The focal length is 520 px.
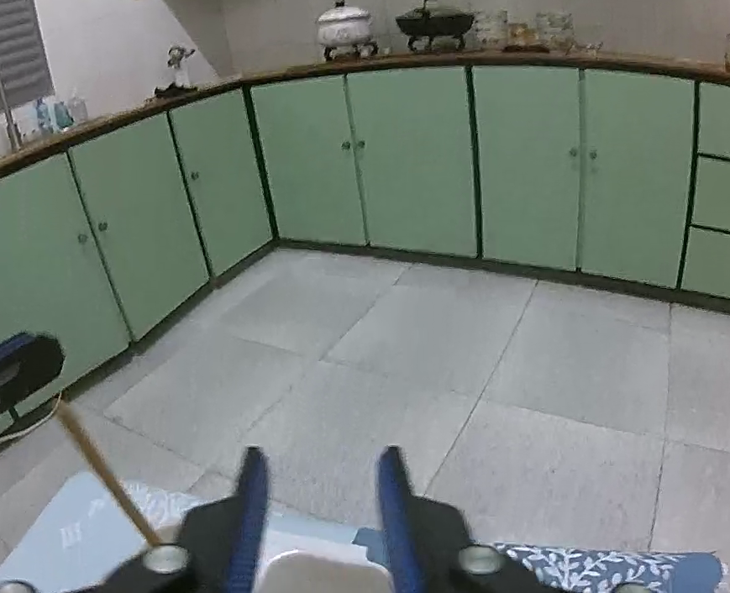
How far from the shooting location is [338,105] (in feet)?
6.02

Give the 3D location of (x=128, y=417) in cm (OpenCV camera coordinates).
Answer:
(-68.5, 34.8, 135.9)

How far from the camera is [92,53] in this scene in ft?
6.05

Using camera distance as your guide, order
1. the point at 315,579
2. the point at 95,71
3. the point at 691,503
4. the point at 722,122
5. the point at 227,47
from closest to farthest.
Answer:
the point at 315,579
the point at 691,503
the point at 722,122
the point at 95,71
the point at 227,47

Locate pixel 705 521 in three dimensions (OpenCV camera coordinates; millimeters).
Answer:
(729, 447, 832)

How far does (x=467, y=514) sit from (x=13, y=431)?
53.04 inches

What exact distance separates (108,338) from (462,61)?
146.8cm

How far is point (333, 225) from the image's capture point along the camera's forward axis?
2131 millimetres

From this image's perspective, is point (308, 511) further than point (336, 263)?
No

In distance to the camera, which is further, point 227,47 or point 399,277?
point 227,47

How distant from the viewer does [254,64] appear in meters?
2.52

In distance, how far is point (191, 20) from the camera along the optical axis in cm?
227.5

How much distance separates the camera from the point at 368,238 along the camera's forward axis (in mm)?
2078

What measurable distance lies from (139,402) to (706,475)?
1.54 metres

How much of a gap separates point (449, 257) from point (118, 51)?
1.72 m

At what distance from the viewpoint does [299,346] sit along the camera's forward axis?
1.59 meters

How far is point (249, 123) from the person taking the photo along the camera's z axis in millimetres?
2041

